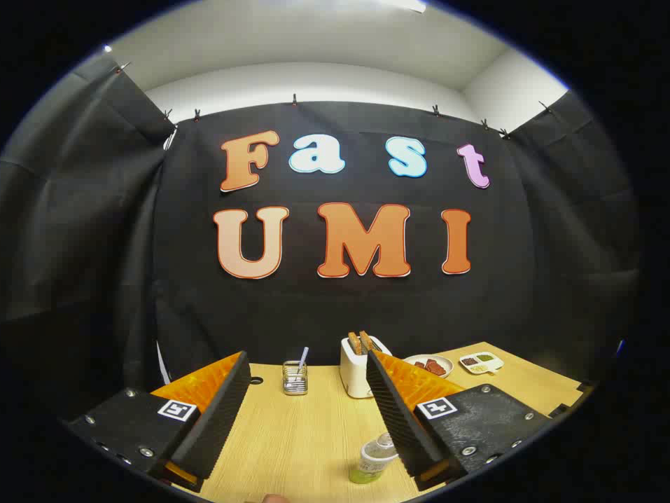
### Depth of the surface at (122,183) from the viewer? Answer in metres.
0.573 meters

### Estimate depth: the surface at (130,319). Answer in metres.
0.595 meters

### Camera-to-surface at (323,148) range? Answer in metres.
0.920 meters

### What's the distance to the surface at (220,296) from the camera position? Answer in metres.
0.805 meters

